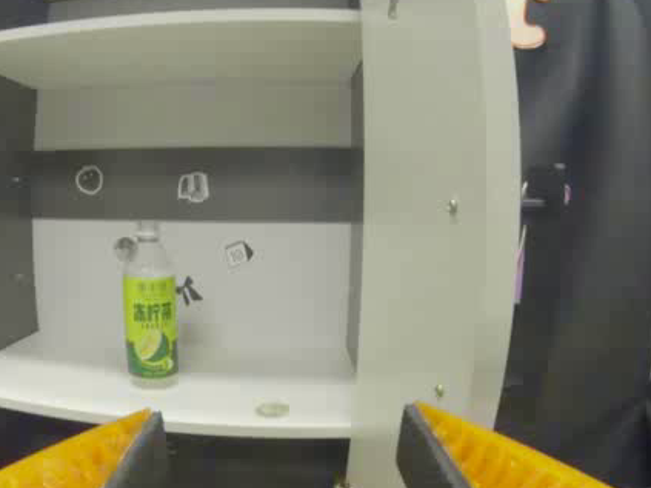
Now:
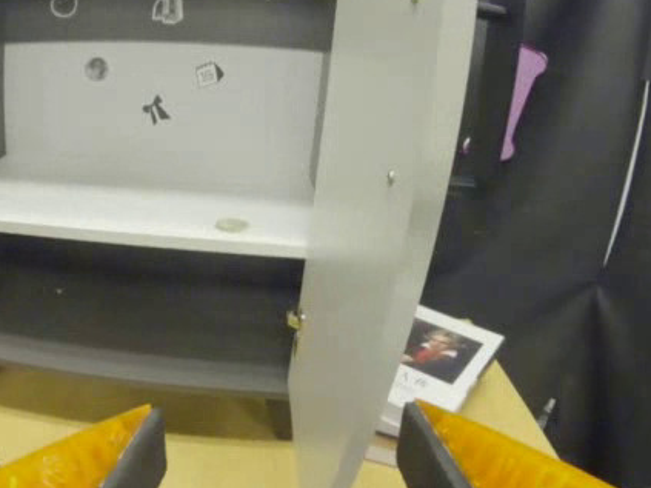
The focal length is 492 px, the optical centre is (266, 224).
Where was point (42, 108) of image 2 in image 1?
[73, 290]
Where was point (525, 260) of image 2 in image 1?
[571, 392]
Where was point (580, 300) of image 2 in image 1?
[630, 417]
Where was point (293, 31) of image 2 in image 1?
[319, 204]
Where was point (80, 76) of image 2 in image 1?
[110, 256]
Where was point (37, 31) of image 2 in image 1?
[64, 208]
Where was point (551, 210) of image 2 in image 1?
[592, 338]
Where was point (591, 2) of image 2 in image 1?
[604, 118]
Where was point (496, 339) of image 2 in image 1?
hidden
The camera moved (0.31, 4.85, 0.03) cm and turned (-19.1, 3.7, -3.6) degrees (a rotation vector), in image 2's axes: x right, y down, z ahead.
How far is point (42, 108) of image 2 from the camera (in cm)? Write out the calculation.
In image 1: (73, 290)
Lens distortion: too large to triangulate
Estimated depth ≈ 67.7 cm
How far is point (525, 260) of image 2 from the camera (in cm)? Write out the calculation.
In image 1: (571, 392)
Lens distortion: too large to triangulate
Estimated depth ≈ 104.9 cm
